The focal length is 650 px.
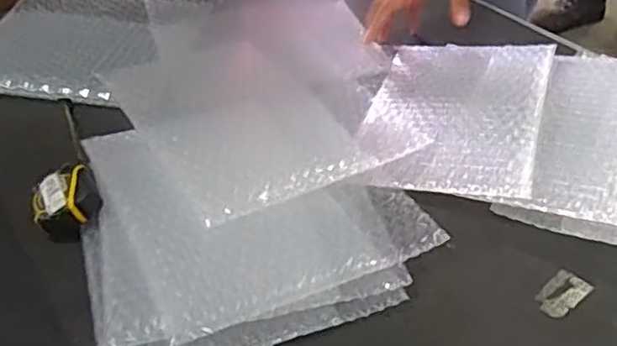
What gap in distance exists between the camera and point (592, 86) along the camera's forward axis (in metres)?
0.660

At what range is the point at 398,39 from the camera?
0.795 m

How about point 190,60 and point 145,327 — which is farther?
point 190,60

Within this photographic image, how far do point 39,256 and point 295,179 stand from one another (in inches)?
9.02

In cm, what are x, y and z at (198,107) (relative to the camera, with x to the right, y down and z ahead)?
(-10.7, -6.4, 63.1)

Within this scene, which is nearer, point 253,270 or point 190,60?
point 253,270

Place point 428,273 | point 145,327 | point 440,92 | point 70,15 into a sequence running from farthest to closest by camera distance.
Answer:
1. point 70,15
2. point 440,92
3. point 428,273
4. point 145,327

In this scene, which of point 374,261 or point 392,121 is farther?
point 392,121

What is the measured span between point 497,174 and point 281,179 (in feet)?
0.616

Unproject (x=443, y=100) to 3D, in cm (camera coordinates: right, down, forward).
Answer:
(13.8, -7.5, 66.4)

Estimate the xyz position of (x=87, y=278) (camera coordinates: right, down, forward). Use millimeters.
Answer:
(-179, 86, 527)

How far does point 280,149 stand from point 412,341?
20.3 centimetres

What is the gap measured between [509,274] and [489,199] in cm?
6.7

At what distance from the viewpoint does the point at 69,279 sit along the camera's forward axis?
0.534 metres

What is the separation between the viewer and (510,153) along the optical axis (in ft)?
1.894

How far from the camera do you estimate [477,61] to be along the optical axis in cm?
72.0

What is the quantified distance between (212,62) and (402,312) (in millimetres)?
370

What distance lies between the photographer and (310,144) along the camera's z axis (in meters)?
0.591

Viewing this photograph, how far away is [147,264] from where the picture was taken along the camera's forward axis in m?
0.494

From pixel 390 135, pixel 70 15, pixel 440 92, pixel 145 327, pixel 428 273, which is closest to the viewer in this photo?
pixel 145 327

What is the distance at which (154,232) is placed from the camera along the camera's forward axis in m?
0.509

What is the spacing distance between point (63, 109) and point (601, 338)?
0.545 m

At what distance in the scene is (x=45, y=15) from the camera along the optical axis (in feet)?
2.734
